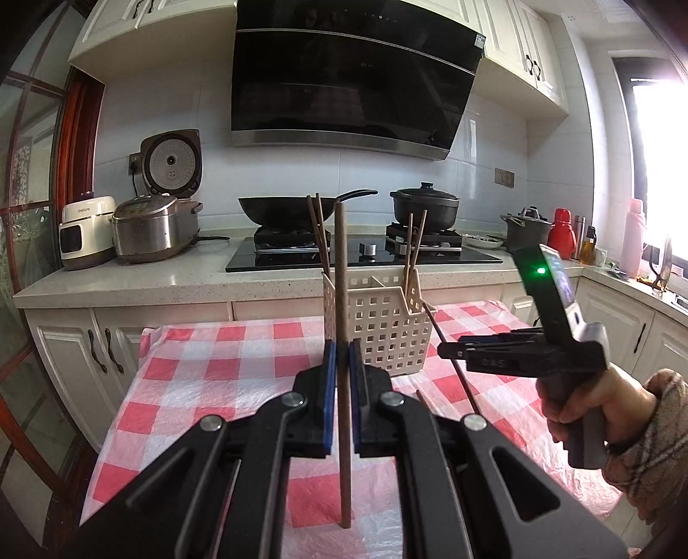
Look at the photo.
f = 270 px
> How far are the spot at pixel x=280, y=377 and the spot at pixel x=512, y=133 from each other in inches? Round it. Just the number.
68
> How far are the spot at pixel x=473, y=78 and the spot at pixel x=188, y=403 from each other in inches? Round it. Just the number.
51
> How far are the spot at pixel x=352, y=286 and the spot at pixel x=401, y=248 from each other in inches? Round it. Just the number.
13
